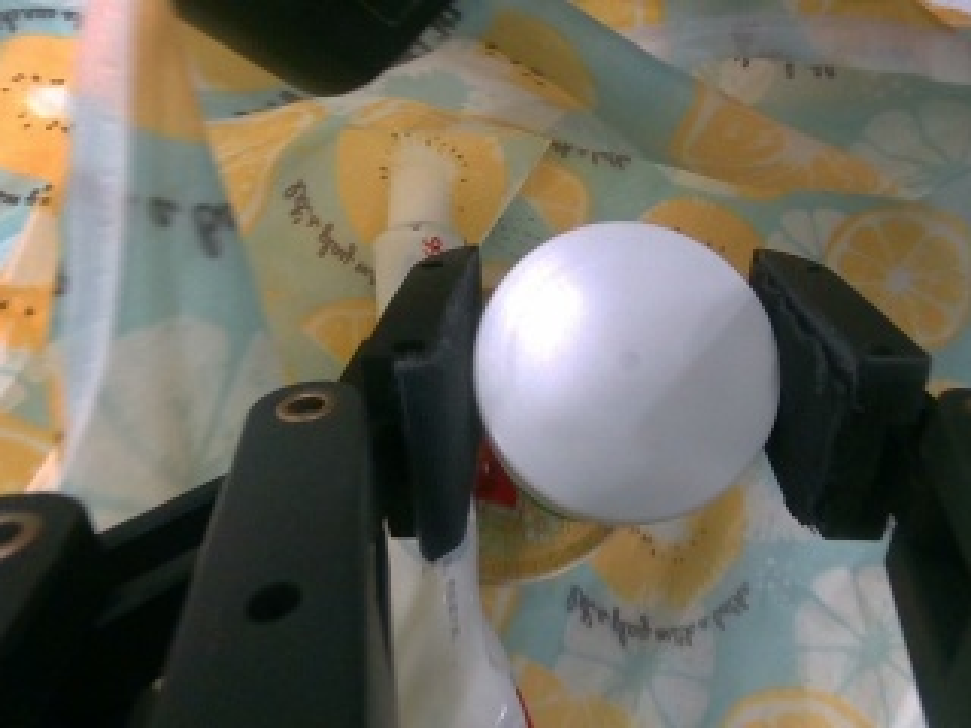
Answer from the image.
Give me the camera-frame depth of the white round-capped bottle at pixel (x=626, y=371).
7.6 centimetres
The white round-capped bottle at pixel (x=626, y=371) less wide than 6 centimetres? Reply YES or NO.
YES
